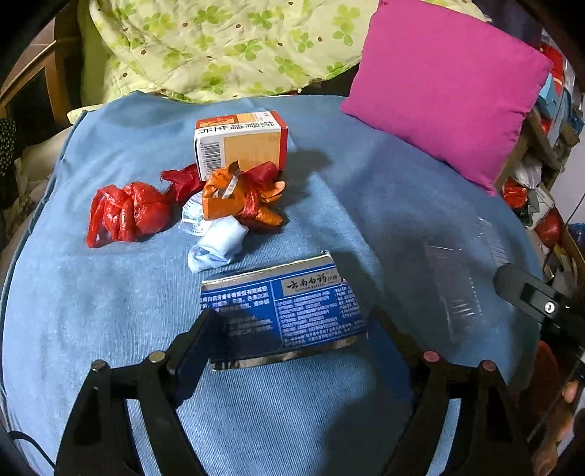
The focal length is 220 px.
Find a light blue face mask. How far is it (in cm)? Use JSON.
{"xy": [216, 245], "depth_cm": 15.0}
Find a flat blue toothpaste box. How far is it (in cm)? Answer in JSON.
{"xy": [289, 311], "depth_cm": 11.8}
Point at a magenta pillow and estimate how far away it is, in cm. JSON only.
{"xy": [442, 88], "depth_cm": 24.1}
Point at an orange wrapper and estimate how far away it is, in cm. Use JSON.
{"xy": [238, 198], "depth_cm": 16.9}
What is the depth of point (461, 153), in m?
0.292
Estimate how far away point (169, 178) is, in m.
0.194
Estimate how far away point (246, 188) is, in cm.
17.1
